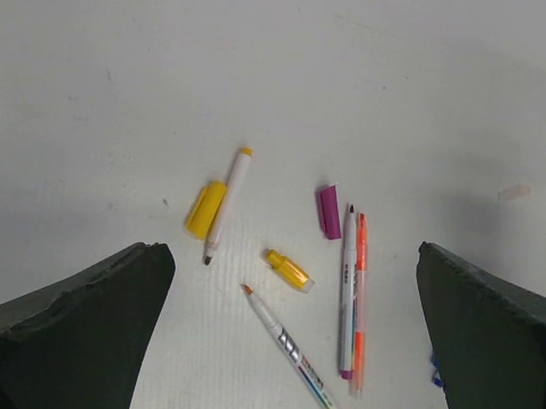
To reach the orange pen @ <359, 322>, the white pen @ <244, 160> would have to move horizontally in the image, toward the right.
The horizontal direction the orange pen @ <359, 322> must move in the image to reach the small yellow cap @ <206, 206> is left.
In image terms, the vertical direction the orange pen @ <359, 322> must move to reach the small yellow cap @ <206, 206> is up.
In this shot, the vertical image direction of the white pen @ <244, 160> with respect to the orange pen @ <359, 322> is up.
